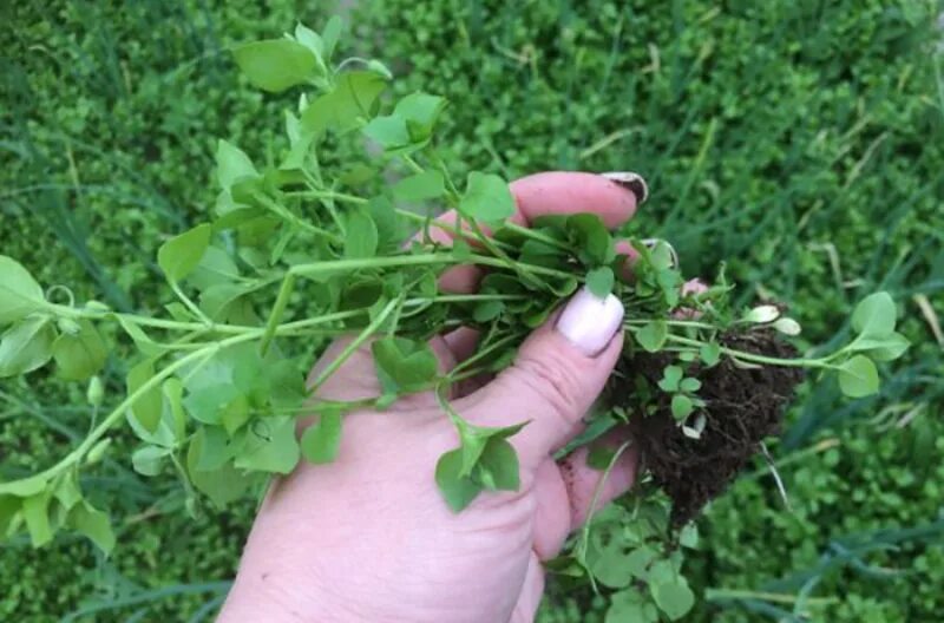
From the camera, how far is the clump of soil (inches)? Leave out the unit.
15.8

Between the green leaf at (276,64) and the point at (646,145), how far is it (inches)? Leave out the unit.
9.7

How far is the point at (496,512) to the clump of soil at (723,414) (inches)? Leave out the unit.
3.2

Camera-to-green leaf at (276,64) range (inches)? Leave out the unit.
11.8

The point at (767,69) is how far from the camera (inches)? Leave out the unit.
21.1

